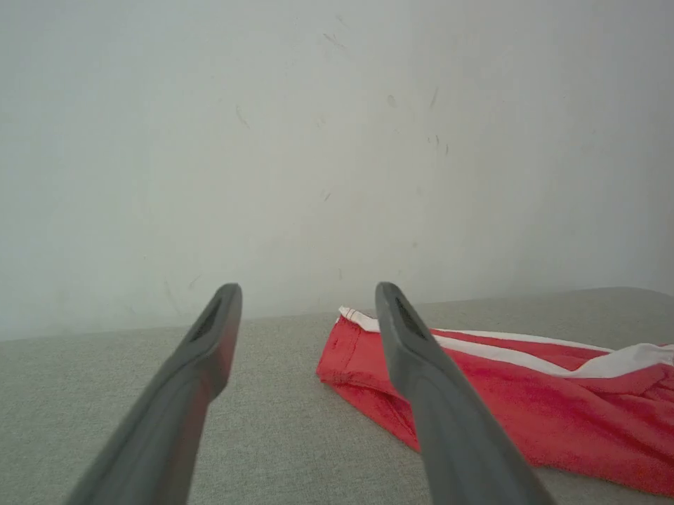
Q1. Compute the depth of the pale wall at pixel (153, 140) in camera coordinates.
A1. 41.0 cm

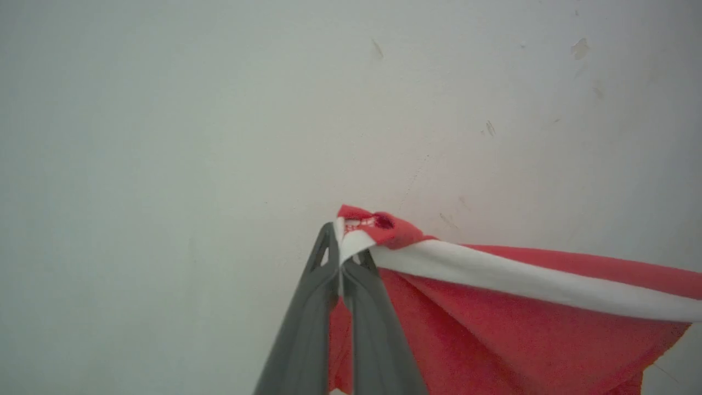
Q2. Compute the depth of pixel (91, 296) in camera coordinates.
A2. 27.2 cm

